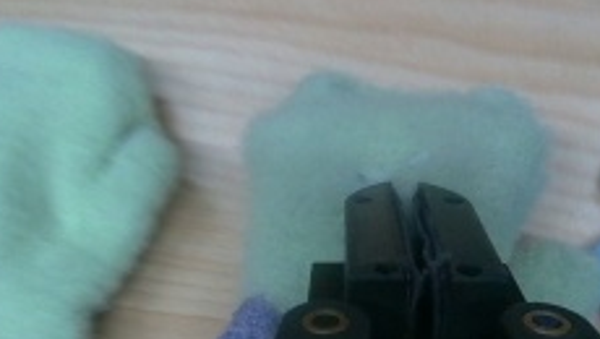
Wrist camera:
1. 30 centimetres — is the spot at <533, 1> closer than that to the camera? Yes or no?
yes
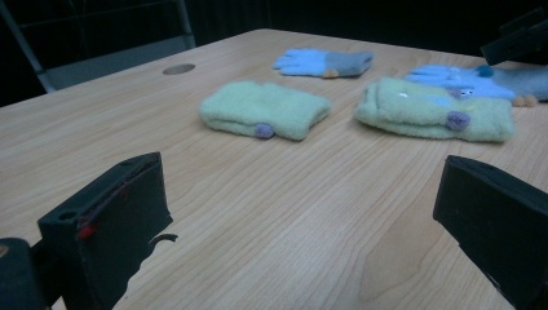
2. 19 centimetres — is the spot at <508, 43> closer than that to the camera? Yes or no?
no
